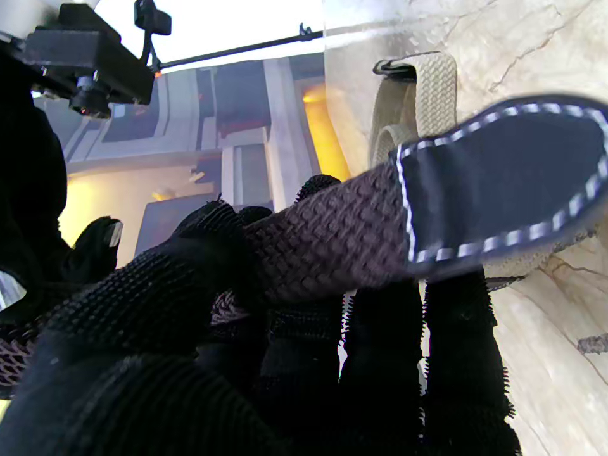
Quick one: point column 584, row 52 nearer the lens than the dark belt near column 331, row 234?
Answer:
no
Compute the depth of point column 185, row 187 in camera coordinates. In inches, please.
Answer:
28.3 in
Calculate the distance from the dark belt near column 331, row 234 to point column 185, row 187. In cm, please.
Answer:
68.4 cm
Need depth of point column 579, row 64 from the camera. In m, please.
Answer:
0.170 m
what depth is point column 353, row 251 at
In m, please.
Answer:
0.087 m
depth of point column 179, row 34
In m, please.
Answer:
0.942 m
